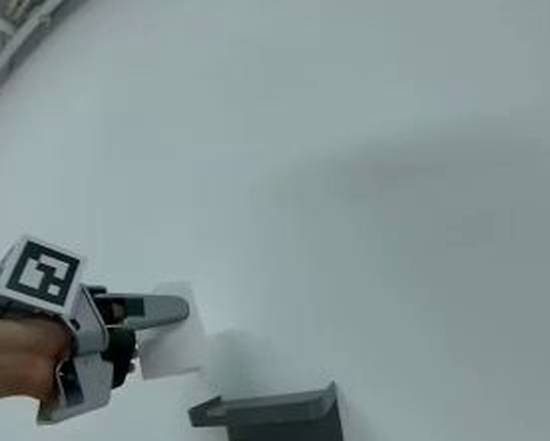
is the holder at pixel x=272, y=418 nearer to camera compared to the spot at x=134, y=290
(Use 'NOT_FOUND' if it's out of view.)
yep

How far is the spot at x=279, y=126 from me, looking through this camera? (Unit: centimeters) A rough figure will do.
48

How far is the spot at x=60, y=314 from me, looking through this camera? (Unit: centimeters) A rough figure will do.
20

